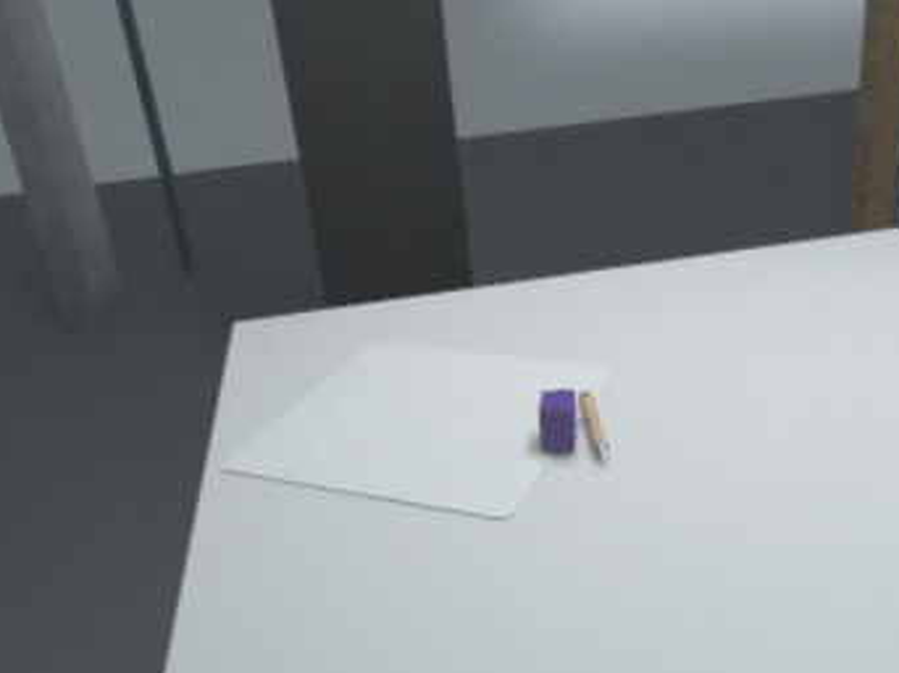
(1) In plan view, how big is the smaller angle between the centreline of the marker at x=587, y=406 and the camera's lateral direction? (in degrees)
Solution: Around 89°
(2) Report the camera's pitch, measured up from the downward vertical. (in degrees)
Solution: Around 66°
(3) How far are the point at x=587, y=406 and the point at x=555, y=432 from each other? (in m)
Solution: Around 0.062 metres
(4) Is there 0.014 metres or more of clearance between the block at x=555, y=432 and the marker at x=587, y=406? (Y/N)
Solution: N
